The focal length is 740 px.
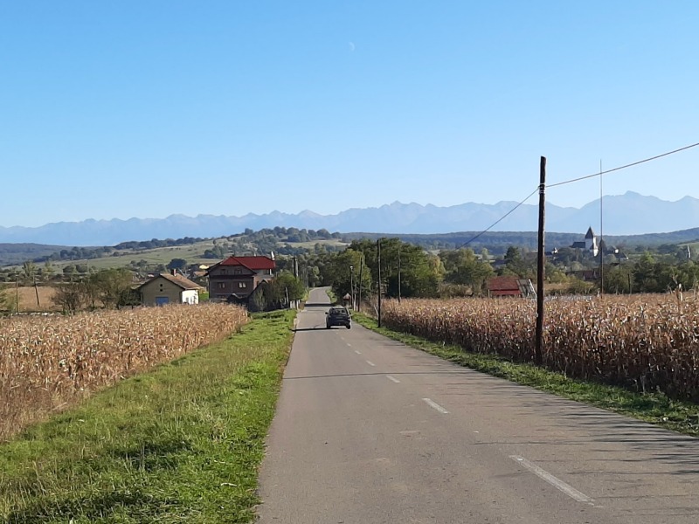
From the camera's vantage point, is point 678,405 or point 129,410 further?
point 129,410

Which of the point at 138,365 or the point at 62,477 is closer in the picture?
the point at 62,477

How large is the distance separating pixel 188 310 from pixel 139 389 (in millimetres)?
23387

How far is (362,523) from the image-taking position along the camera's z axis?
6480 millimetres

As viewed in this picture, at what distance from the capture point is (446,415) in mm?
12656

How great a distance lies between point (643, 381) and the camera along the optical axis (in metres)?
16.0

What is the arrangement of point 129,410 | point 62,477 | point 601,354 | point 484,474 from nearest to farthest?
point 484,474
point 62,477
point 129,410
point 601,354

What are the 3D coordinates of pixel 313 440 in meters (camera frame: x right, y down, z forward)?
(-0.53, 2.62, 10.84)

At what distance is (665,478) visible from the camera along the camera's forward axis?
7.64m

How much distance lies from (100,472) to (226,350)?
22880 millimetres

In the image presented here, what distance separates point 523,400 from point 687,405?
298 cm

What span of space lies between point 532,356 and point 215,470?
1742 cm

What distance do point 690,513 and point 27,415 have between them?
517 inches

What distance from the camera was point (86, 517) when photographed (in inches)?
273

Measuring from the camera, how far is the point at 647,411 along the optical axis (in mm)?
12672

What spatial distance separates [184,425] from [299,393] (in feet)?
19.0

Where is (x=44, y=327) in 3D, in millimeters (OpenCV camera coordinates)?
(-8274, 1787, 20016)

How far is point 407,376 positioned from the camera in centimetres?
2006

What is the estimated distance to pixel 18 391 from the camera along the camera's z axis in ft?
52.6

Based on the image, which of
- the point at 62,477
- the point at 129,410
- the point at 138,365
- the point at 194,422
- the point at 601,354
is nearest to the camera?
the point at 62,477

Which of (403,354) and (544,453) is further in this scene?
(403,354)

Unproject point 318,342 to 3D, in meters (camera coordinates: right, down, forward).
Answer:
(-1.64, 4.26, 38.97)

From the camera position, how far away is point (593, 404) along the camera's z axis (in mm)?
13945
